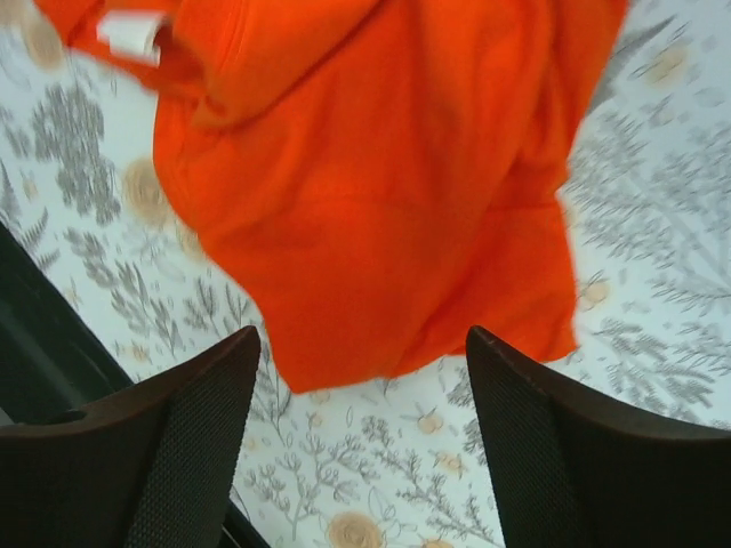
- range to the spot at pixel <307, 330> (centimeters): 24.4
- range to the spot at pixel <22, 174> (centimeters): 28.9
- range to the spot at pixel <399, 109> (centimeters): 20.2
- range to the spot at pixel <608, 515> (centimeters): 6.4
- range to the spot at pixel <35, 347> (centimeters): 32.4
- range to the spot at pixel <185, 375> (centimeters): 9.9
